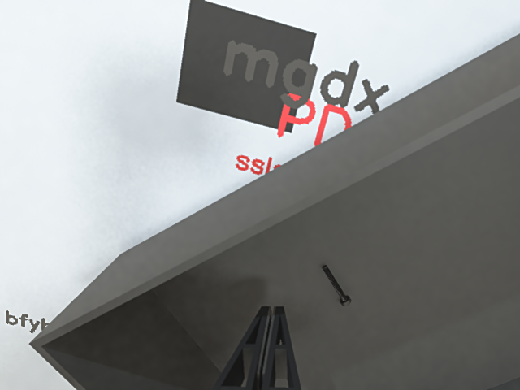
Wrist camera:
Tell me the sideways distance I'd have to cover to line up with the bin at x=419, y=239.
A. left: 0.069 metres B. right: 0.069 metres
B
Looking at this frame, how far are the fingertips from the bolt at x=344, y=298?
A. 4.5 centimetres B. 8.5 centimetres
A
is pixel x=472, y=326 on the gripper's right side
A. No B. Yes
B
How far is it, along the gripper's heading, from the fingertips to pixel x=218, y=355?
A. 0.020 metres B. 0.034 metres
B
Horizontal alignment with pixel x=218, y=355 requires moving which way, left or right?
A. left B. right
A
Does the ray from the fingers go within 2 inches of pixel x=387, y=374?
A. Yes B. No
B
